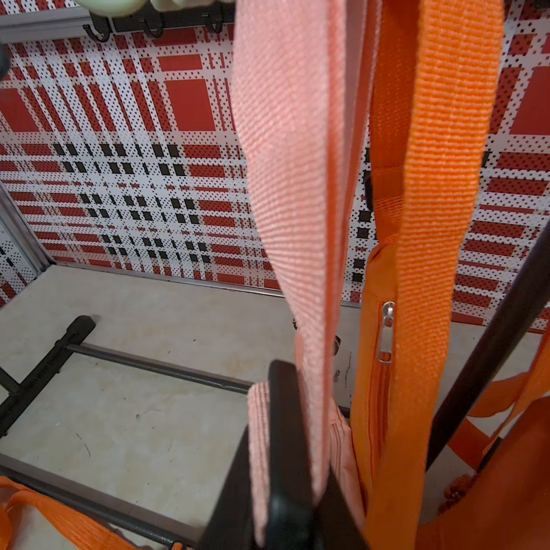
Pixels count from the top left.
Quick sanity check: is the strap at (458, 27) closer than 80 mm to the end effector tips?
a: No
b: Yes
Answer:
a
